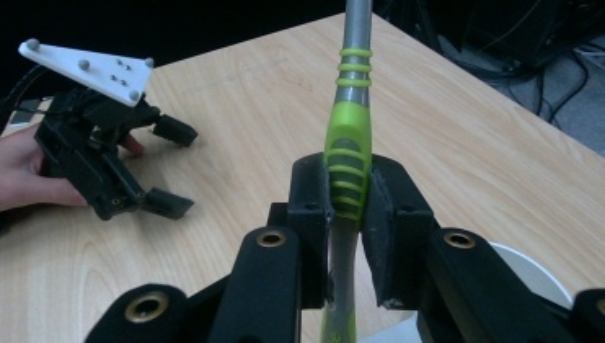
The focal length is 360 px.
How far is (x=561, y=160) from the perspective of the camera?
0.352m

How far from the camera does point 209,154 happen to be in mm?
379

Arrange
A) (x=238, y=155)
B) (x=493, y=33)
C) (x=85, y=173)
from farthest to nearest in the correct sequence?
(x=493, y=33) → (x=238, y=155) → (x=85, y=173)

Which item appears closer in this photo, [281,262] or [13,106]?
[281,262]

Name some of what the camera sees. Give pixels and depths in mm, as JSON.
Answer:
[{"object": "cup", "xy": [535, 273], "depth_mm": 178}]

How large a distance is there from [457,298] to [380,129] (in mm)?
345

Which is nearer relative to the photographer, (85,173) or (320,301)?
(320,301)

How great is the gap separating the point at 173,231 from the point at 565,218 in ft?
1.137

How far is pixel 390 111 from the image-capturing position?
0.414 m

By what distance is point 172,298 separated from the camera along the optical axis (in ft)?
0.201

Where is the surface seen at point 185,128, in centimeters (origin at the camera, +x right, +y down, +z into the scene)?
(-12.3, -4.5, 37.4)

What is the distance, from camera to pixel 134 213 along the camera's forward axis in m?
0.329

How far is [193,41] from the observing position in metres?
0.714

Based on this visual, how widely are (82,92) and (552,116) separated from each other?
1.492 m

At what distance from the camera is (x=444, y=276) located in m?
0.066

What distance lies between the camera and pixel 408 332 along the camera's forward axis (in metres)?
0.156

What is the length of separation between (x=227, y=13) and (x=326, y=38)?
0.285m

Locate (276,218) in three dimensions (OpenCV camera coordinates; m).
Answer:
(-0.006, 0.012, 0.089)
